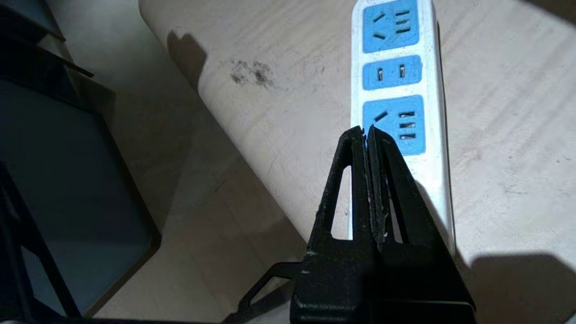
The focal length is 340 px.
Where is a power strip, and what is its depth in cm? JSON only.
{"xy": [398, 91], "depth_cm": 18.8}
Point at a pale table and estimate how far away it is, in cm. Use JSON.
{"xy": [522, 133], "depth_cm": 18.4}
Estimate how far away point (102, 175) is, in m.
1.270
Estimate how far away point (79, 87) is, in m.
1.802
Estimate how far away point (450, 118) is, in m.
0.202
